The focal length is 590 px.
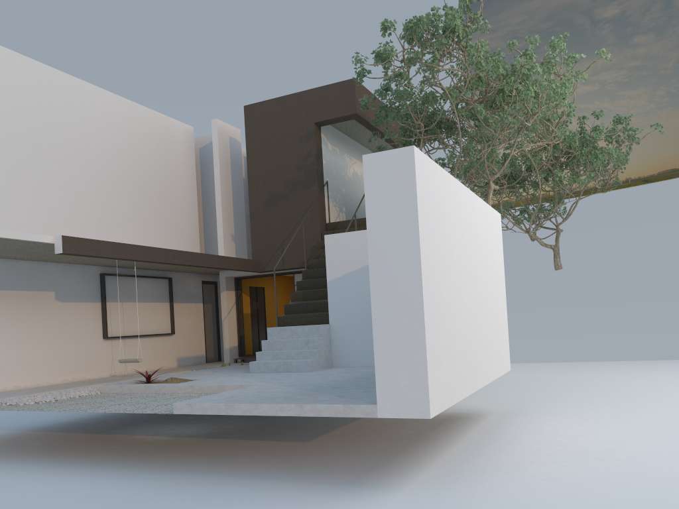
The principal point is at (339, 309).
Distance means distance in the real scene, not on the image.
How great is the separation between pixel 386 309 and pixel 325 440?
297 cm

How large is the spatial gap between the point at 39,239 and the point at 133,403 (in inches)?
113

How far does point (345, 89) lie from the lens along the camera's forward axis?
12102mm

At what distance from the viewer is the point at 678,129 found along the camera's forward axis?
18.7 metres

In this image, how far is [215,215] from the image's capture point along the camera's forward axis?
48.9 ft

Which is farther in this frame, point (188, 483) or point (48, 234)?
point (48, 234)

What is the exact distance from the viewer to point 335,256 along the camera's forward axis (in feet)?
32.3

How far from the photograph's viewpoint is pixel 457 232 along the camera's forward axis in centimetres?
628

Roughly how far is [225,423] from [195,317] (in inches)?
203

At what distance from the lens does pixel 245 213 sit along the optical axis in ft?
48.2

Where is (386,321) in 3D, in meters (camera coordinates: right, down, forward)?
(0.42, 0.11, 5.17)

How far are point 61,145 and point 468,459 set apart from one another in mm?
9264

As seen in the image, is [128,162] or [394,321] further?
[128,162]

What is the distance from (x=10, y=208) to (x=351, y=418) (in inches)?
263

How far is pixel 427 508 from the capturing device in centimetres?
463

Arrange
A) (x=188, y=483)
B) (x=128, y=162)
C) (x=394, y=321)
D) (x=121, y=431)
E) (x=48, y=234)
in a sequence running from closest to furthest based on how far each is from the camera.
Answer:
1. (x=394, y=321)
2. (x=188, y=483)
3. (x=121, y=431)
4. (x=48, y=234)
5. (x=128, y=162)

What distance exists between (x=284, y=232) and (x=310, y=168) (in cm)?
150

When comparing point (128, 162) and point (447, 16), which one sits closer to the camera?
point (447, 16)

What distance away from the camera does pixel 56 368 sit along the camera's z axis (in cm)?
1047

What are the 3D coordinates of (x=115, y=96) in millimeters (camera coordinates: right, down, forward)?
(-4644, -4417, 12112)

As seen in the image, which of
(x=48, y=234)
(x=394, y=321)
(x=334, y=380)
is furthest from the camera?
(x=48, y=234)

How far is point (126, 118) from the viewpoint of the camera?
487 inches

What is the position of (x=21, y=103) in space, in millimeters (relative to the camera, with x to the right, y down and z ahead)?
(-5514, -3576, 10153)
